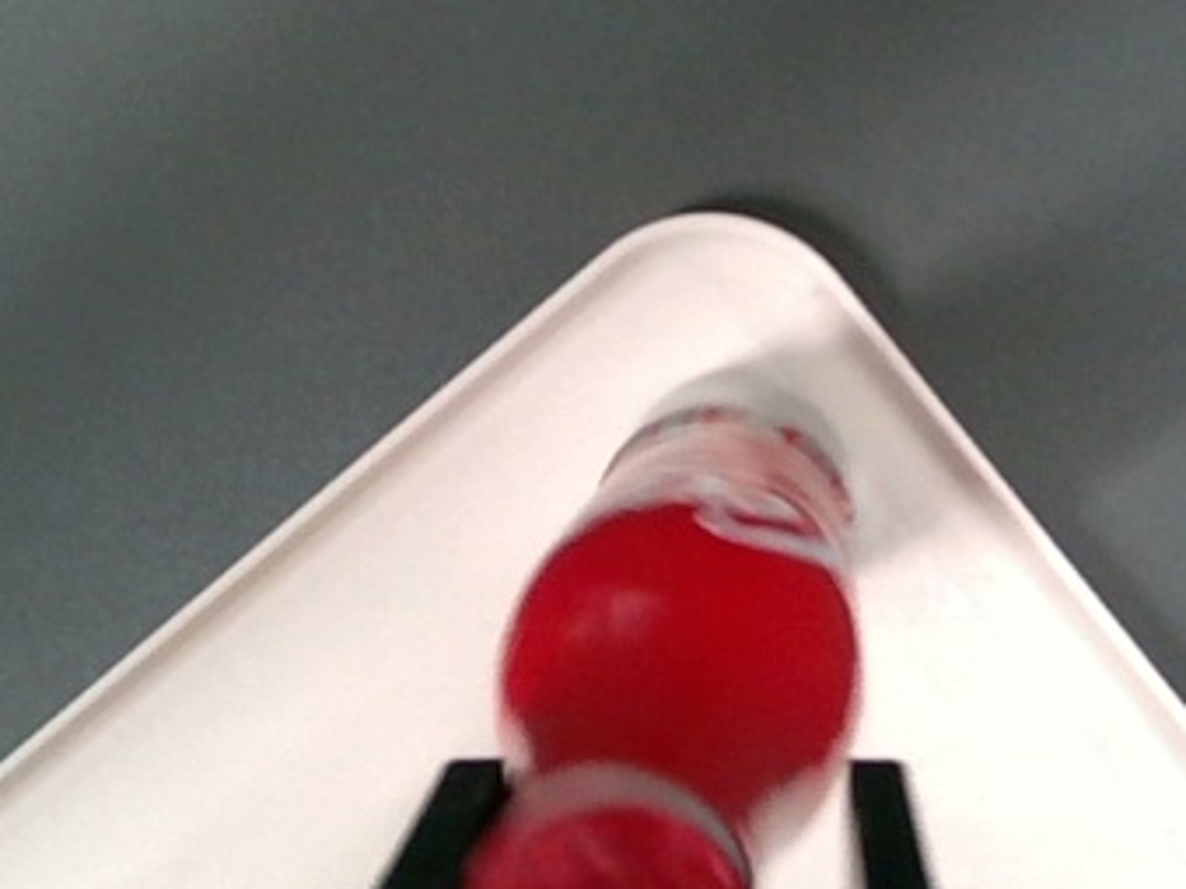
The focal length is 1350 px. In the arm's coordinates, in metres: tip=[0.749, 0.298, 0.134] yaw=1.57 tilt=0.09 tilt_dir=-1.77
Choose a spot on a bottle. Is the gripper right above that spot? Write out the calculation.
Bottle: pixel (676, 666)
Going straight down, the gripper lands at: (658, 832)
Error right in the picture ≈ 0.002 m
Error up in the picture ≈ 0.017 m
Picture right, in the arm's axes = (cos(yaw), sin(yaw)) = (cos(1.57), sin(1.57)) = (0.001, 1.000)
Picture up, in the arm's axes = (-sin(yaw), cos(yaw)) = (-1.000, 0.001)
Move = error right × picture right + error up × picture up = 0.002 × (0.001, 1.000) + 0.017 × (-1.000, 0.001) = (-0.017, 0.002) m
Goal = tip + move = (0.749, 0.298) + (-0.017, 0.002) = (0.732, 0.300) m
Length of the move = √((-0.017)² + 0.002²) = 0.017 m
Lined up (within 0.02 m)? 0.017 < 0.02, so yes
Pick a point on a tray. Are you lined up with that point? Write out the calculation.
Tray: pixel (208, 827)
Going straight down, the gripper lands at: (658, 832)
Error right in the picture ≈ -0.135 m
Error up in the picture ≈ -0.073 m
Picture right, in the arm's axes = (cos(yaw), sin(yaw)) = (cos(1.57), sin(1.57)) = (0.001, 1.000)
Picture up, in the arm's axes = (-sin(yaw), cos(yaw)) = (-1.000, 0.001)
Move = error right × picture right + error up × picture up = -0.135 × (0.001, 1.000) + (-0.073) × (-1.000, 0.001) = (0.073, -0.135) m
Goal = tip + move = (0.749, 0.298) + (0.073, -0.135) = (0.822, 0.163) m
Length of the move = √(0.073² + (-0.135)²) = 0.153 m
Lined up (within 0.02 m)? 0.153 ≥ 0.02, so no
